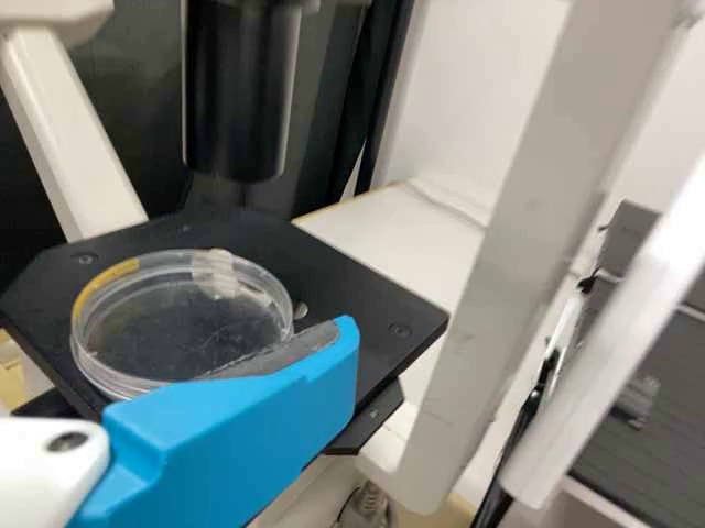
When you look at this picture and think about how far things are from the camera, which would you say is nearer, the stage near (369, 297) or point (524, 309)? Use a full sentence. The nearer to the camera, of the stage near (369, 297) and point (524, 309), is point (524, 309).
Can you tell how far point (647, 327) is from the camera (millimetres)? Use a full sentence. In camera coordinates, point (647, 327) has a depth of 189 mm.
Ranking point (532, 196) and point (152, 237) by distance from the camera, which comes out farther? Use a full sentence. Of point (532, 196) and point (152, 237), the one farther from the camera is point (152, 237).
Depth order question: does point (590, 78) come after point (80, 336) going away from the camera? No.
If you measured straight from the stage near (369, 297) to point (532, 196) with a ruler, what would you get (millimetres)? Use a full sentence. The straight-line distance between the stage near (369, 297) and point (532, 196) is 176 mm.
